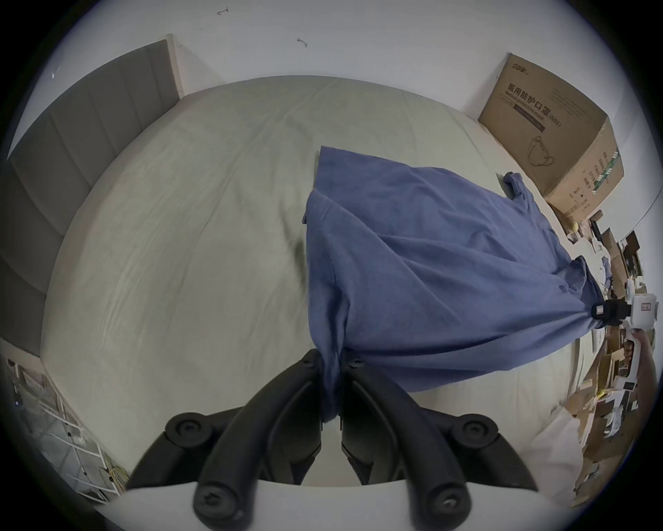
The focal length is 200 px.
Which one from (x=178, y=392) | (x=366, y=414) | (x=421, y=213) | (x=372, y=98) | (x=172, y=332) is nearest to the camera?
(x=366, y=414)

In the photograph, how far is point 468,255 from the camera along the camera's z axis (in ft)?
0.634

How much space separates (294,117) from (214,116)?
223mm

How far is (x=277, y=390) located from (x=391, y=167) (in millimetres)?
293

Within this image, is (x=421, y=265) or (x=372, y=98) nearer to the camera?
(x=421, y=265)

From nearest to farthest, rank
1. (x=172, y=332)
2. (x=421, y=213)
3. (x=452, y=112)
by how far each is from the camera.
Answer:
(x=172, y=332), (x=421, y=213), (x=452, y=112)

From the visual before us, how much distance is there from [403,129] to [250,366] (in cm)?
49.7

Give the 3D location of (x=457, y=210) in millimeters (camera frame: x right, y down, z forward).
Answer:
(177, -79, 233)

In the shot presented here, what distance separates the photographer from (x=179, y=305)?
0.510 ft

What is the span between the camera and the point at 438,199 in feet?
0.768

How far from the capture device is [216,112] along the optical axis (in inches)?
13.85

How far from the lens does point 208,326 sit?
15.3 centimetres

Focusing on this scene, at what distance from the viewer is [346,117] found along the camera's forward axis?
0.345m

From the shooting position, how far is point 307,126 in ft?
1.014

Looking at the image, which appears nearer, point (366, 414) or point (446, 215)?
point (366, 414)

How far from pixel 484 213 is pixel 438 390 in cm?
26.3

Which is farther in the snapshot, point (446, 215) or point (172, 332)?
point (446, 215)

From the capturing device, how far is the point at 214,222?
19.9 cm

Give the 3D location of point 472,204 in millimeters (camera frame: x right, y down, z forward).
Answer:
(221, -98, 247)

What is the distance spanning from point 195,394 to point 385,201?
0.947 feet

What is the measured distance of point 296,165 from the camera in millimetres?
251

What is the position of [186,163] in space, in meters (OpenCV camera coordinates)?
(-0.250, -0.177, 0.247)

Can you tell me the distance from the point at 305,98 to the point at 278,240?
18.30 inches
